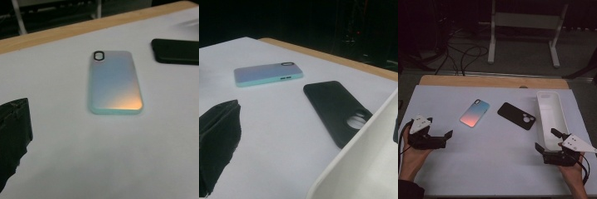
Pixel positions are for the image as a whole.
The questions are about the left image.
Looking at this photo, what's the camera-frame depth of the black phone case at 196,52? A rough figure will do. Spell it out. three hundred forty-one millimetres
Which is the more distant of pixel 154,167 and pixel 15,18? pixel 15,18
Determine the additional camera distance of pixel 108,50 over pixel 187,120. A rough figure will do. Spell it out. one hundred seventeen millimetres
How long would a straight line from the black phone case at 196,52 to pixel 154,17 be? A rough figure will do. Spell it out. one hundred eighty-five millimetres
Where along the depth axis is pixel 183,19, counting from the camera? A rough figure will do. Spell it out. four hundred seventy millimetres
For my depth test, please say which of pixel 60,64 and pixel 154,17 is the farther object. pixel 154,17
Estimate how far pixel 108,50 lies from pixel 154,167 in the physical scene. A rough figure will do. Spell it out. two hundred forty-one millimetres
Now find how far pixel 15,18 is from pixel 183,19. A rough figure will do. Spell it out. one thousand eight hundred thirty-three millimetres
